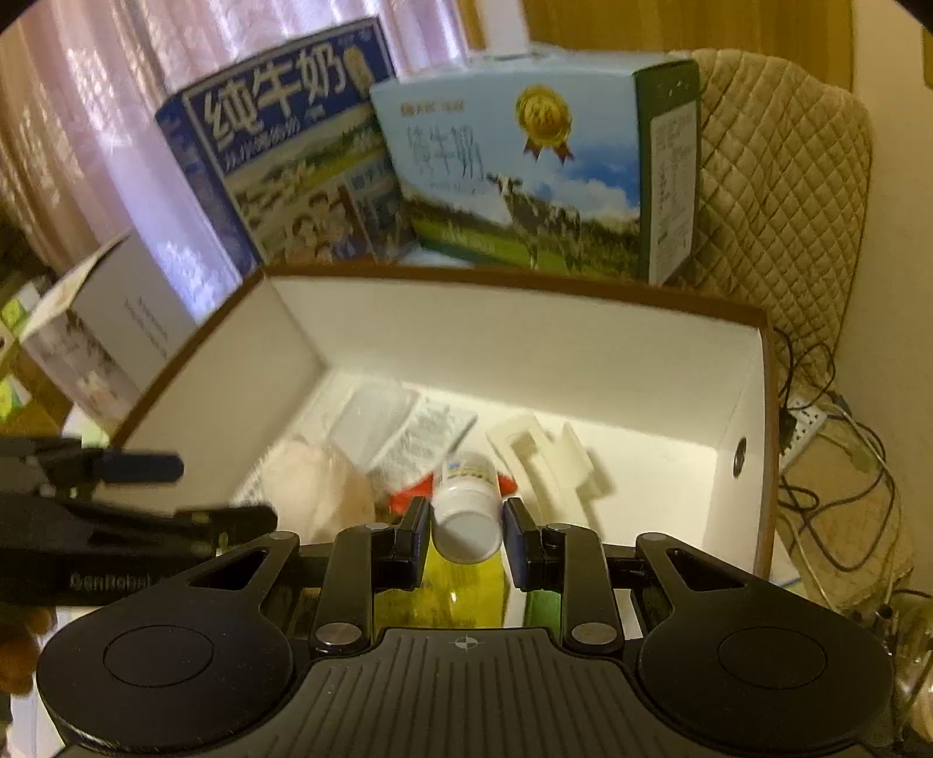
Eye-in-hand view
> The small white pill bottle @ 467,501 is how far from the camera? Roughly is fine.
around 13 centimetres
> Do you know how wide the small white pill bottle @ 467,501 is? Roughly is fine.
around 2 centimetres
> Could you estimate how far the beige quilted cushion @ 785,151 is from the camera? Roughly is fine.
around 36 centimetres
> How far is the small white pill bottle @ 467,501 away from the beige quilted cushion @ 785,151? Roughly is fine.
around 57 centimetres
